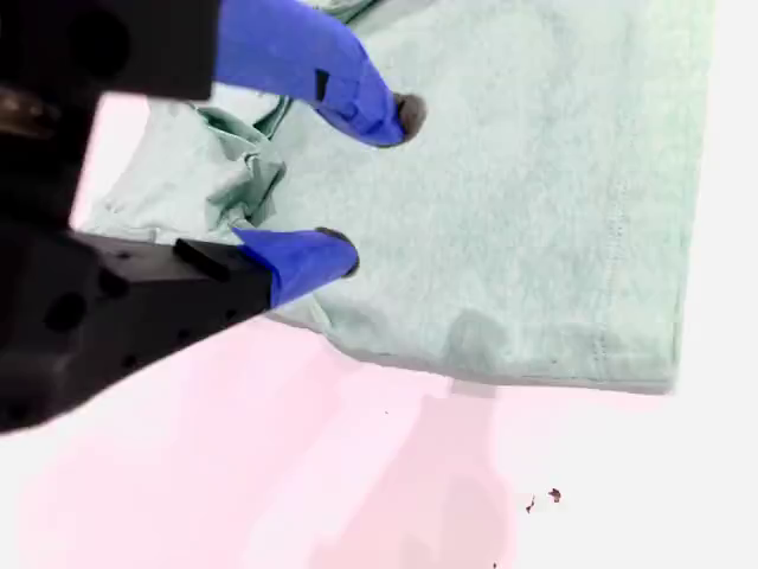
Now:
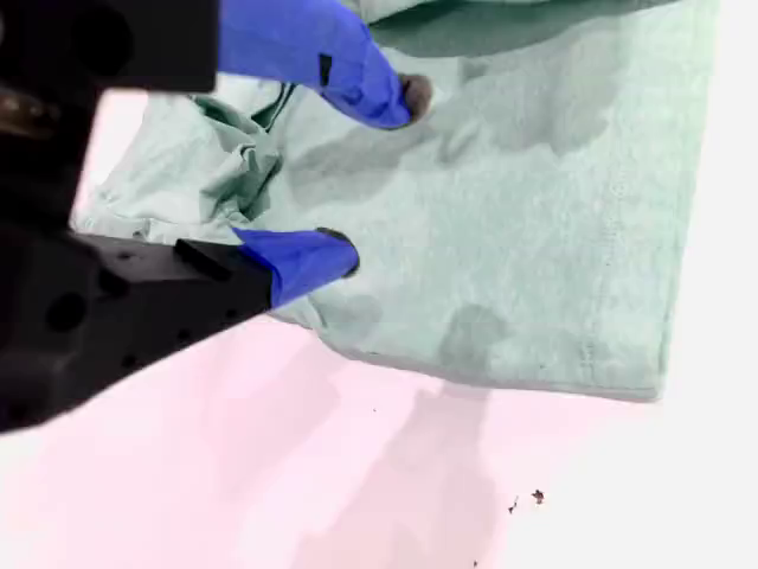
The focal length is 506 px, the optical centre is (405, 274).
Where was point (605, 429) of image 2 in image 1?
[620, 424]
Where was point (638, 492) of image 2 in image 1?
[657, 487]
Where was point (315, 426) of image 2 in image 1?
[325, 430]
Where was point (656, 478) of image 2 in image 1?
[674, 472]
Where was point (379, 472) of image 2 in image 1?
[391, 475]
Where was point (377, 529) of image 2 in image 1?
[391, 533]
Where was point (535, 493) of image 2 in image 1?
[552, 492]
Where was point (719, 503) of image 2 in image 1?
[740, 495]
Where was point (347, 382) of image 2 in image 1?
[356, 385]
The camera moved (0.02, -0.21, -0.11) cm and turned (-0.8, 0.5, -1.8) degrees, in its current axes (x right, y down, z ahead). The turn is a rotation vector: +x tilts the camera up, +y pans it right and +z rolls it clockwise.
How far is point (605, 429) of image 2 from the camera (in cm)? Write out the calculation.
Match in image 1: (620, 424)
Lens distortion: too large to triangulate
Depth by eye ≈ 12.6 cm
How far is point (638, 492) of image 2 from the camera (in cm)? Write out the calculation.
Match in image 1: (657, 487)
Lens distortion: too large to triangulate
Depth by eye ≈ 11.7 cm
